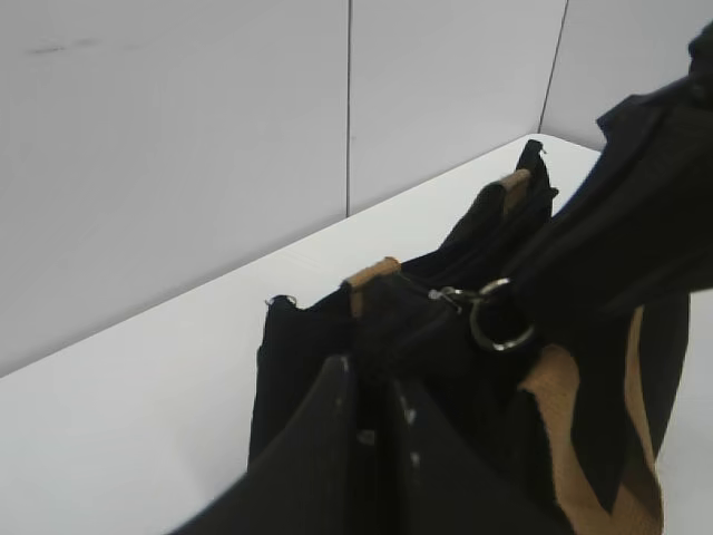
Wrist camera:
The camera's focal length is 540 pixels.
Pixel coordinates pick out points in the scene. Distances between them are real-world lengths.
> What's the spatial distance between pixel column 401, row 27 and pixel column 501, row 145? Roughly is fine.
30 centimetres
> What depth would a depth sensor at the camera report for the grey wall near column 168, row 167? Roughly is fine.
45 centimetres
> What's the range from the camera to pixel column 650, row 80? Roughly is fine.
70 centimetres
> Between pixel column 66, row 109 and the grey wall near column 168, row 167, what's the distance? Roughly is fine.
9 centimetres
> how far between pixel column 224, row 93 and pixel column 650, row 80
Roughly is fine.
54 centimetres
